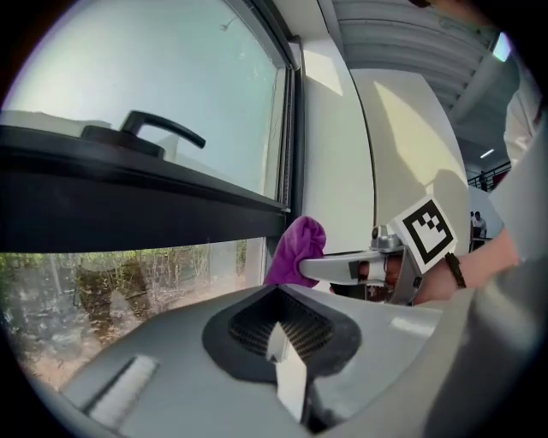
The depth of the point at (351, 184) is 40.7 cm.
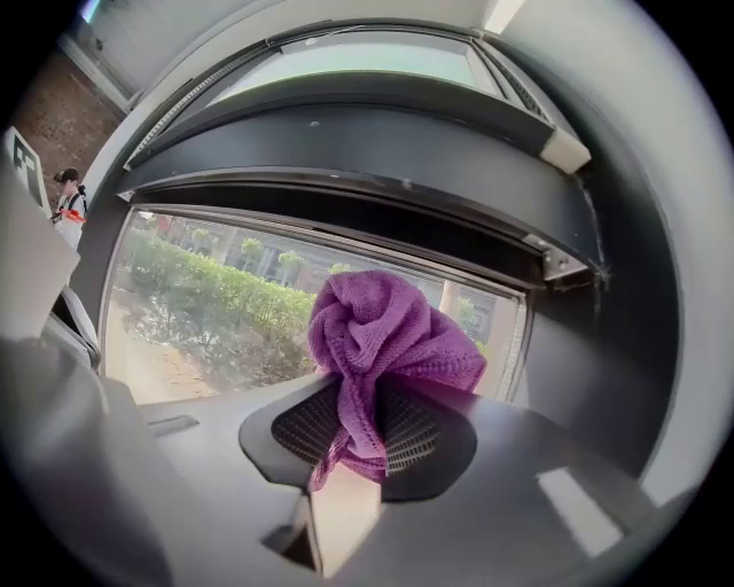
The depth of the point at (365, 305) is 9.3 cm.
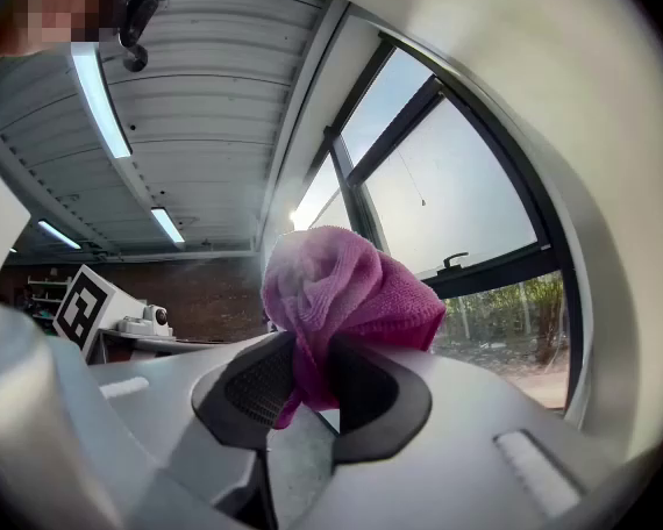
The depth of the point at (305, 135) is 136.7 cm.
